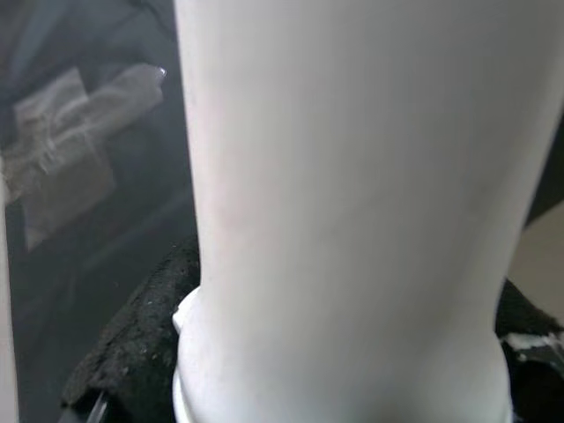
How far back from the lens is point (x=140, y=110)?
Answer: roughly 21.5 cm
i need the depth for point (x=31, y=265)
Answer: roughly 17.6 cm
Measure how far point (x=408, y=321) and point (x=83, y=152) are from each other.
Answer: roughly 21.5 cm
